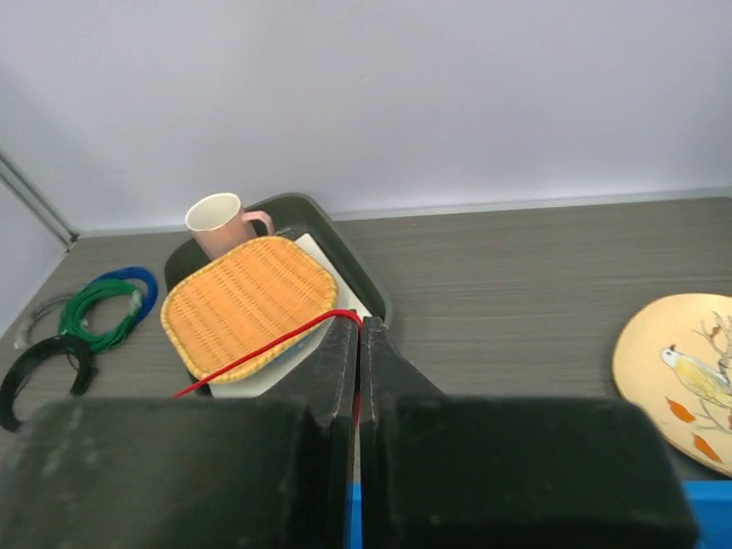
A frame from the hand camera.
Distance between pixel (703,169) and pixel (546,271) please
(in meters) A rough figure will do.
approx. 0.28 m

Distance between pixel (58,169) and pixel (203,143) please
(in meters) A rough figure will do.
approx. 0.30 m

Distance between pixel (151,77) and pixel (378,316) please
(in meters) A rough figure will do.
approx. 0.47 m

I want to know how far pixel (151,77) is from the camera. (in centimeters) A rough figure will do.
approx. 63 cm

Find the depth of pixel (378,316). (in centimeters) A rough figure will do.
approx. 55 cm

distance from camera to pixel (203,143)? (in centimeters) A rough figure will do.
approx. 71 cm

